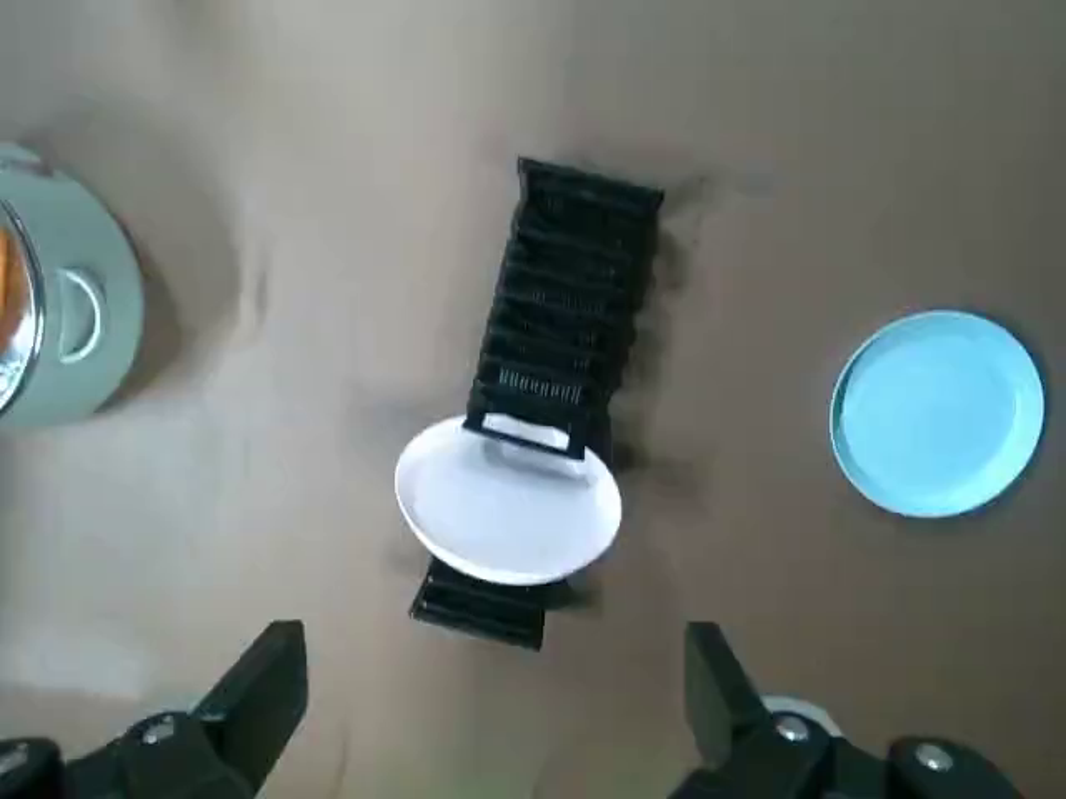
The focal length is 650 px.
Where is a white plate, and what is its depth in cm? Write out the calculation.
Position in the image: (508, 515)
Edges: (395, 478), (614, 535)
Size in the image = sqrt((614 - 395)^2 + (535 - 478)^2) = 226 px
True size: about 17.8 cm
Distance from the camera = focal length * true size / size in the image = 650 * 17.8 / 226 = 51.2 cm
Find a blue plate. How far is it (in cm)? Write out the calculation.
Position in the image: (938, 400)
Edges: (936, 312), (936, 516)
Size in the image = 516 - 312 = 204 px
True size: about 18.6 cm
Distance from the camera = focal length * true size / size in the image = 650 * 18.6 / 204 = 59.3 cm
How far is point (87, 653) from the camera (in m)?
0.671
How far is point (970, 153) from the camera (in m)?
0.555
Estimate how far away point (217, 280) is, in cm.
61.1
